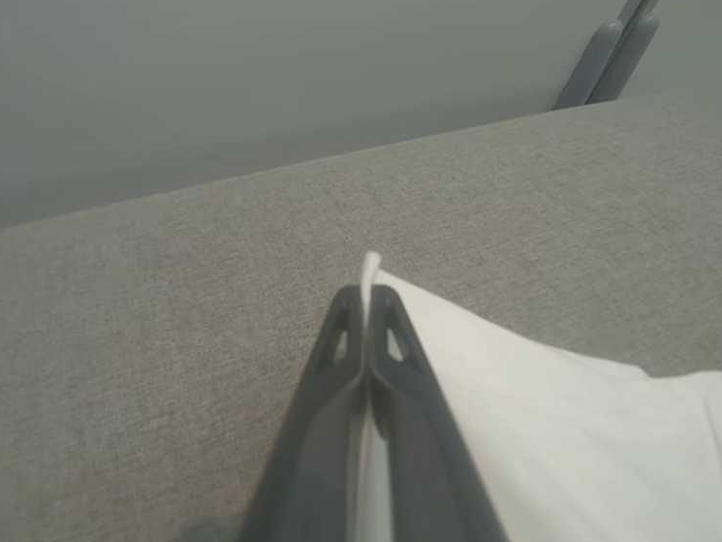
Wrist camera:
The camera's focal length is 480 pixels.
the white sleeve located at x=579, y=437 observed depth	13.9 centimeters
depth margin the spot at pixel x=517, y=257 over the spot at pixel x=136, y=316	3.3 centimeters
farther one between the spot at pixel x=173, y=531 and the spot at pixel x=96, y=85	the spot at pixel x=96, y=85
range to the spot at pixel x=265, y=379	13.4 centimeters
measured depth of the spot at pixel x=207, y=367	13.4 centimeters
